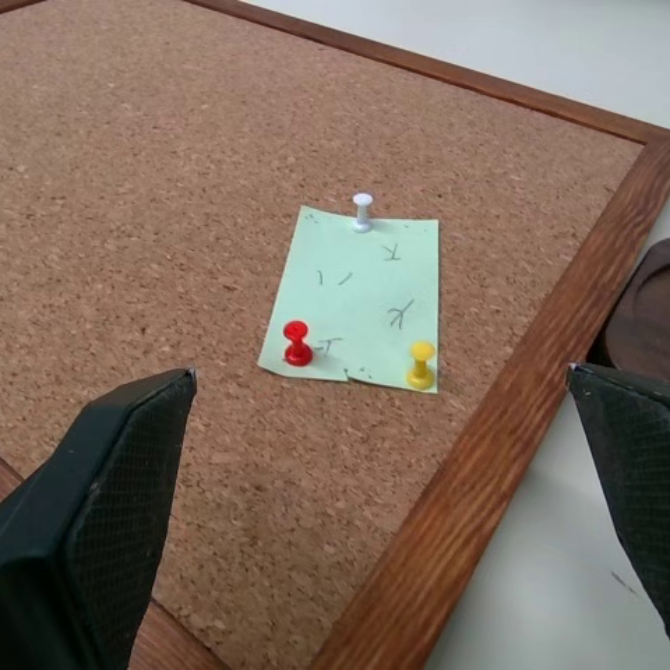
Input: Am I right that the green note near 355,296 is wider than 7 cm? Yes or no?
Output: no
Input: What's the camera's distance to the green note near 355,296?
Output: Estimated at 0.174 m.
